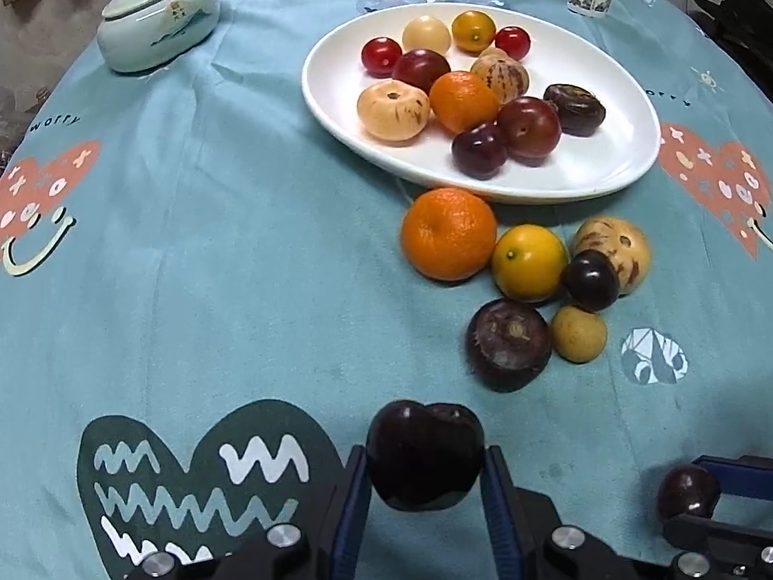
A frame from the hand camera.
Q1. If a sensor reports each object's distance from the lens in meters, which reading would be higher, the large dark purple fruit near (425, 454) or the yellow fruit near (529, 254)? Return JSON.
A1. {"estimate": "the yellow fruit"}

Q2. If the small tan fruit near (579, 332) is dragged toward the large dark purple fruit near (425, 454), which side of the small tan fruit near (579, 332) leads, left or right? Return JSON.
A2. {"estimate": "left"}

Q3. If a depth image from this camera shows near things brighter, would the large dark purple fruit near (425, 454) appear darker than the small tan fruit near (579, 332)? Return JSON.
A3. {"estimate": "no"}

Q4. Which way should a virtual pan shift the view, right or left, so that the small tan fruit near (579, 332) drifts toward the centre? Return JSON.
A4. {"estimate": "right"}

